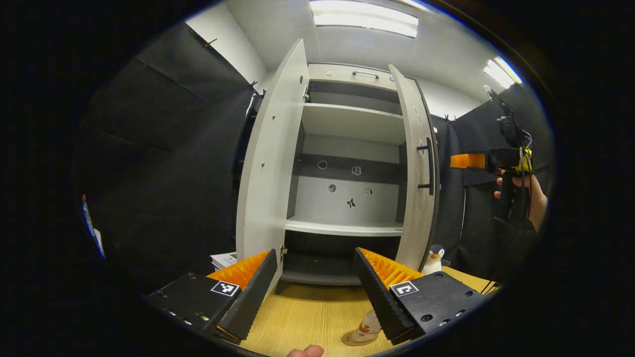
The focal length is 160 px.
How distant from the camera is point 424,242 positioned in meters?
0.36

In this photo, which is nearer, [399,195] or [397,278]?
[397,278]

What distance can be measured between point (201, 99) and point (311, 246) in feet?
3.15

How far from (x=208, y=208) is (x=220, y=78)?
2.710 ft

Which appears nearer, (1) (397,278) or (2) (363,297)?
(1) (397,278)

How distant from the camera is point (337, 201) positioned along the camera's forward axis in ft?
2.23

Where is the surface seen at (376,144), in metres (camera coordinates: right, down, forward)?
(0.287, -0.201, 0.701)

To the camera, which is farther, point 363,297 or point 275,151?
point 363,297

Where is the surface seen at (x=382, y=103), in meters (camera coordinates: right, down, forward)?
(0.295, -0.394, 0.587)

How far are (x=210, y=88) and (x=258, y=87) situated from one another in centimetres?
136.1

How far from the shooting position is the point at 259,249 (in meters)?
0.23

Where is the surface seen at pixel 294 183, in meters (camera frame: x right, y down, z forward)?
(-0.083, 0.012, 0.605)

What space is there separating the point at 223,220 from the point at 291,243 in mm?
463

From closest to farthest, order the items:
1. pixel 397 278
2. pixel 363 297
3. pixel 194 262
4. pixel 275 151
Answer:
1. pixel 397 278
2. pixel 275 151
3. pixel 363 297
4. pixel 194 262

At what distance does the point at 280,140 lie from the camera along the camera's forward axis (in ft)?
0.96

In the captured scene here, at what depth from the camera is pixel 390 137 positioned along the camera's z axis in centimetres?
62.2

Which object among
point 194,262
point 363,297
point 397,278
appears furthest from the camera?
point 194,262

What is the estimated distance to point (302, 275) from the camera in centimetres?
42.6

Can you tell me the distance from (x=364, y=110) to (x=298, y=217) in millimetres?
531

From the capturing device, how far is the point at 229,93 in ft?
2.39

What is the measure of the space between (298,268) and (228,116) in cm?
97.2

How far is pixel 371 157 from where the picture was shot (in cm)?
69.5

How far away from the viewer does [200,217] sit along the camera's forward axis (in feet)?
2.01
